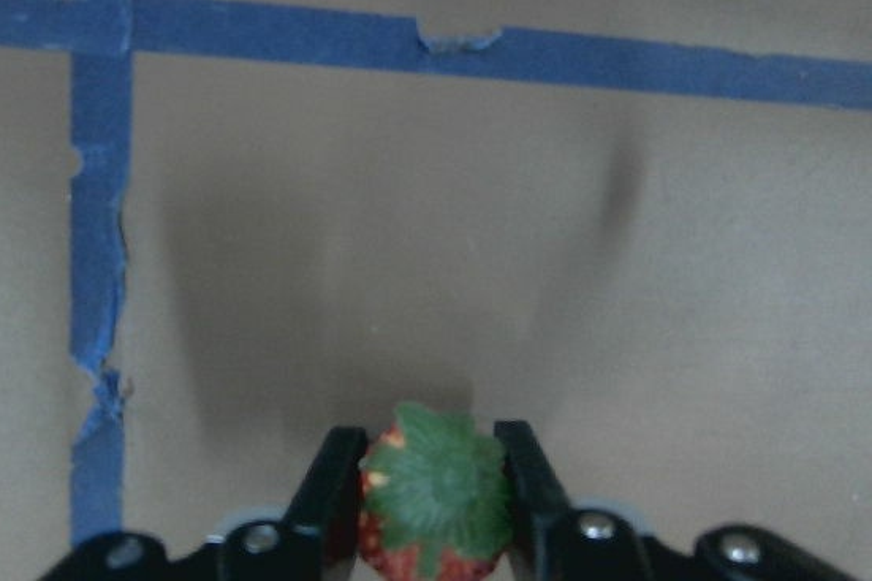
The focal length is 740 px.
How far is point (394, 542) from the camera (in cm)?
12.5
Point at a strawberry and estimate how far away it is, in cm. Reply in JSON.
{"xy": [434, 518], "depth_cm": 12.4}
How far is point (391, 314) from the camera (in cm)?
14.5
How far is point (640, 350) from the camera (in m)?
0.160
